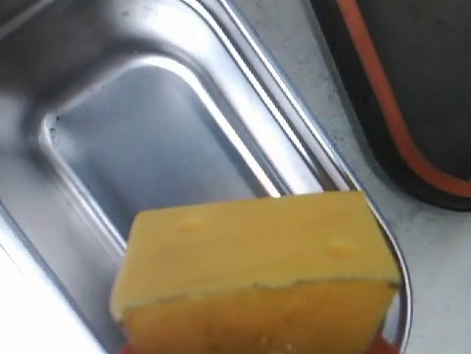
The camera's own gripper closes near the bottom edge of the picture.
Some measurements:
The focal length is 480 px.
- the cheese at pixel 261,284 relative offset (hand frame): 0.0 centimeters to the right / 3.4 centimeters up / 3.2 centimeters back.
